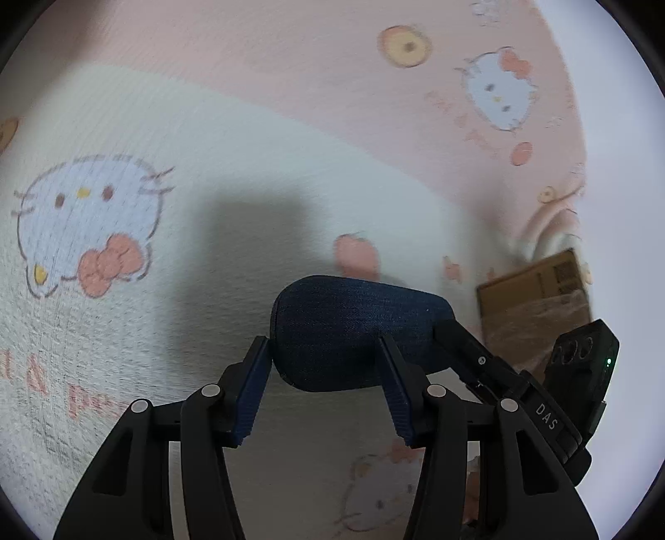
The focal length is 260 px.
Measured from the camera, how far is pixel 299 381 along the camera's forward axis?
0.384 feet

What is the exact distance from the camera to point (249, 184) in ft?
0.639

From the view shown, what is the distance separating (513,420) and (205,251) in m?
0.191

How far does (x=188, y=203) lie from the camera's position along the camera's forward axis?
160mm

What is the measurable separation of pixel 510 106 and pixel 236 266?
0.383 metres

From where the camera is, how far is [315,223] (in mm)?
224

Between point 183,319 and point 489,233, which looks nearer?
point 183,319

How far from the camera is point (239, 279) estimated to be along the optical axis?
172mm

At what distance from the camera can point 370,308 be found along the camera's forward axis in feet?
0.463

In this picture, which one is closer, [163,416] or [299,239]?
[163,416]

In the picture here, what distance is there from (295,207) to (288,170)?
42mm

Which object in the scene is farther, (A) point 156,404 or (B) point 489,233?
(B) point 489,233

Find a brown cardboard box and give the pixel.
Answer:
[536, 299]

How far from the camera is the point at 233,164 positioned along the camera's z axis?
0.626 ft

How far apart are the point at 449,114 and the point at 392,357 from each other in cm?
32.3

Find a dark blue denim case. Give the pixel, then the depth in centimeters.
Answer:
(353, 332), 13.2 centimeters

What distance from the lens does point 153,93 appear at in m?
0.155

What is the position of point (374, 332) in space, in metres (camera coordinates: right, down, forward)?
(0.025, 0.030, 0.138)

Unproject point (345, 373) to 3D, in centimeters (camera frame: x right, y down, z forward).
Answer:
(0.8, 4.9, 12.7)
